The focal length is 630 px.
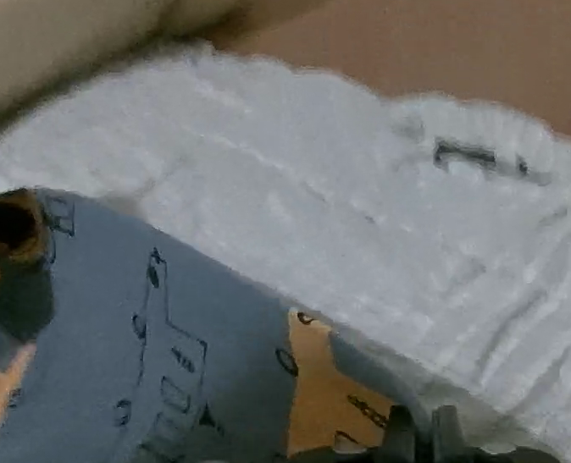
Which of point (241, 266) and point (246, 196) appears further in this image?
point (246, 196)

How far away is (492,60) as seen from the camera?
2.161ft

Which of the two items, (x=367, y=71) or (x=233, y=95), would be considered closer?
(x=233, y=95)

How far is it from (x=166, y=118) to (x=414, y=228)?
263 mm

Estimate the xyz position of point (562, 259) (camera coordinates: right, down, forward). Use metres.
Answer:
(0.139, 0.014, 0.300)

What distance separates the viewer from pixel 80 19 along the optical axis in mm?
582

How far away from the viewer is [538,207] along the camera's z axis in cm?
33.7

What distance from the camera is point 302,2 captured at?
0.930 metres

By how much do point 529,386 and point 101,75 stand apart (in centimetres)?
55.0

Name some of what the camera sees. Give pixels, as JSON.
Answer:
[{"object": "pants", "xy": [180, 332]}]

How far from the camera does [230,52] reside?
0.798 metres

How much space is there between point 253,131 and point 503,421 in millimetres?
304

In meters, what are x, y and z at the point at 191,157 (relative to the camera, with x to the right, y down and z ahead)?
(-0.069, -0.053, 0.451)

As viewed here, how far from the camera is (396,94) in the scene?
2.030 feet

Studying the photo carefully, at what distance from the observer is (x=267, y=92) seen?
0.558m

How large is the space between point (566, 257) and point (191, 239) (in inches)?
8.36

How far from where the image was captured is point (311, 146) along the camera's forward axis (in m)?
0.436

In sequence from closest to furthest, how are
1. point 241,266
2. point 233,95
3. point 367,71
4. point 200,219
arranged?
1. point 241,266
2. point 200,219
3. point 233,95
4. point 367,71
